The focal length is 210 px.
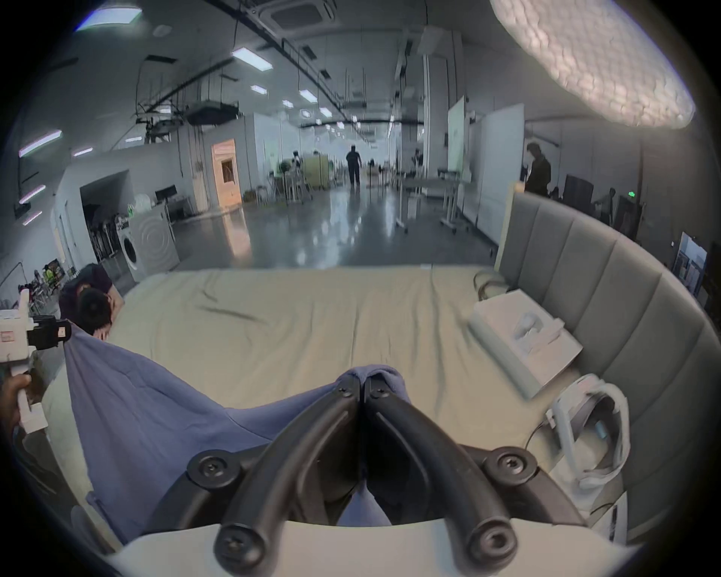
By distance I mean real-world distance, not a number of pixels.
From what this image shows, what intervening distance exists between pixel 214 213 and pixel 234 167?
1861 mm

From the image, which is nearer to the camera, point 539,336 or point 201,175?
point 539,336

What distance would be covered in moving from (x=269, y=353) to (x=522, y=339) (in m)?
0.61

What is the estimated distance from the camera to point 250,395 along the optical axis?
1.266ft

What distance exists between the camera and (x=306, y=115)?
17.782ft

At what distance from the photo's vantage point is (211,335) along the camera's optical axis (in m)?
0.53

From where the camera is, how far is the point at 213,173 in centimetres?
551.3

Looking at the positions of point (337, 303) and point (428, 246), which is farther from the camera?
point (428, 246)

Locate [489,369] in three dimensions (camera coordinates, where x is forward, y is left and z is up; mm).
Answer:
(425, -305, -190)

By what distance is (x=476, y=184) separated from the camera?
2903mm

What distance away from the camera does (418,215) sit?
12.215 feet

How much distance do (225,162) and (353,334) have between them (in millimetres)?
8101

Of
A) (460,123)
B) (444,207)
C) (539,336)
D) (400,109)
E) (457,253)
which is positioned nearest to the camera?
(539,336)

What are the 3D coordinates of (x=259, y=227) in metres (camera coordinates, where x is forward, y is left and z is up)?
(3.445, 1.795, 1.099)

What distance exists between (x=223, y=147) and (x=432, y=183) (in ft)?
23.06

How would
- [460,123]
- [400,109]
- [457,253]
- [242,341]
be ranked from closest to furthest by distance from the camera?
[242,341] → [457,253] → [460,123] → [400,109]

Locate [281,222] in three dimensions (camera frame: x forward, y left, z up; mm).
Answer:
(3608, 1430, 1203)

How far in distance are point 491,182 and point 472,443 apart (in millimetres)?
3155

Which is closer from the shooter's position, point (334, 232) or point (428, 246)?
point (428, 246)

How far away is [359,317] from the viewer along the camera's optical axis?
1.981 ft

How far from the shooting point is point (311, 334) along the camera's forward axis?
1.806 ft

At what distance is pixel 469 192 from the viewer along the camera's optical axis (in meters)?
3.24

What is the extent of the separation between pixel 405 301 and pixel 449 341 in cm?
20.4
